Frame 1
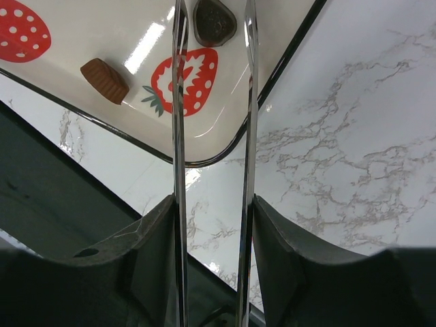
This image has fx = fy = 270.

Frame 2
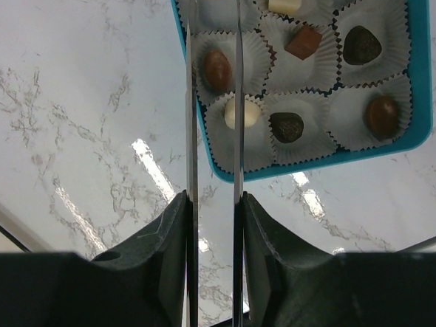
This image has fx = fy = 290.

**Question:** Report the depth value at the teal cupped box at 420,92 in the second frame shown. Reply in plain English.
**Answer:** The camera's distance to the teal cupped box at 420,92 in the second frame shown comes out to 233 mm.

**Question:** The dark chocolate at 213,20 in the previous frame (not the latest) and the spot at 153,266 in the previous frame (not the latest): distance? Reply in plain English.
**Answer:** The actual distance between the dark chocolate at 213,20 in the previous frame (not the latest) and the spot at 153,266 in the previous frame (not the latest) is close to 160 mm.

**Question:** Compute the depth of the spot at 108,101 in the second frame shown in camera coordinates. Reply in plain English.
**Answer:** The distance between the lens and the spot at 108,101 in the second frame shown is 294 mm.

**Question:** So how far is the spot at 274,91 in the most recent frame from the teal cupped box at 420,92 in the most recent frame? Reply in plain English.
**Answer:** The teal cupped box at 420,92 in the most recent frame lies at a distance from the spot at 274,91 in the most recent frame of about 118 mm.

